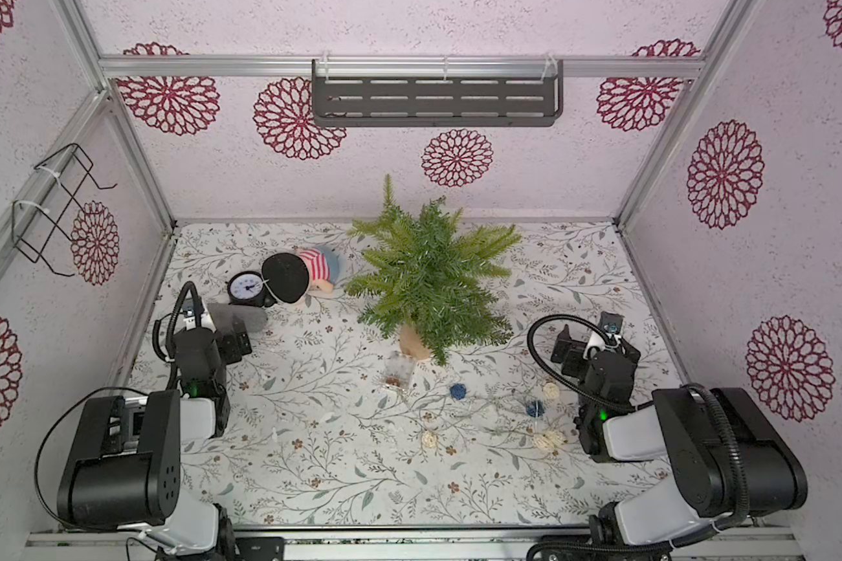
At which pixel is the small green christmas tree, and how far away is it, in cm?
(432, 276), 75.8 cm
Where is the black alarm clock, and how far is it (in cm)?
(244, 287), 107.7 cm
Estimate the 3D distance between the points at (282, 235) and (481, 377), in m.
0.593
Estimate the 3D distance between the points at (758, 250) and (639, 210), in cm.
38.4
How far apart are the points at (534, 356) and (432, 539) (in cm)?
34.3
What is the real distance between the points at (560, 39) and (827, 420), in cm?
77.0
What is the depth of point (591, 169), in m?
1.171
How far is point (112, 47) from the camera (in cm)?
93.1
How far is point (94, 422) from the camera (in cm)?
48.8
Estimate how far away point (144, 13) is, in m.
0.886
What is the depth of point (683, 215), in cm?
103.6
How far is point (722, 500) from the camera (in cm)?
45.3
